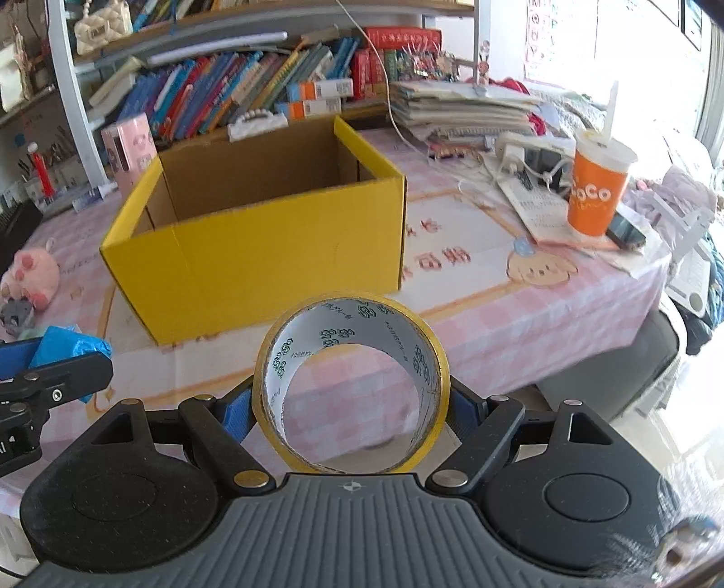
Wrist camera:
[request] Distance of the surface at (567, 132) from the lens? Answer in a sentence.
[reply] The estimated depth of the surface at (567, 132) from the camera is 85.6 cm.
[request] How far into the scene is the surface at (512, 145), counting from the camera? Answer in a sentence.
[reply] From the viewpoint of this photo, the surface at (512, 145) is 49.3 cm away.
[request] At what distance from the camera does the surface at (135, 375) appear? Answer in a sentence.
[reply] The picture puts the surface at (135, 375) at a depth of 26.2 cm.
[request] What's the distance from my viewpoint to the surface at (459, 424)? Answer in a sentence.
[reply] In camera coordinates, the surface at (459, 424) has a depth of 10.5 cm.
